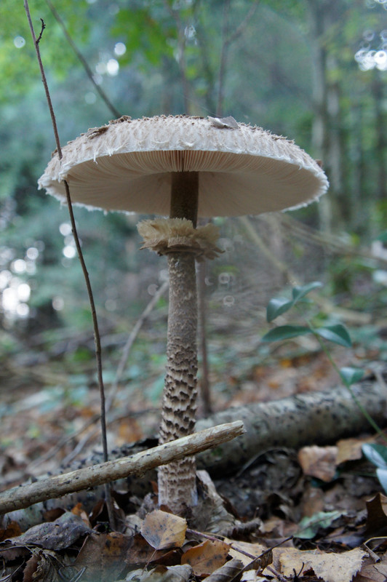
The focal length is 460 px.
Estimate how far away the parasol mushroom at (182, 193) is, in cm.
30.0
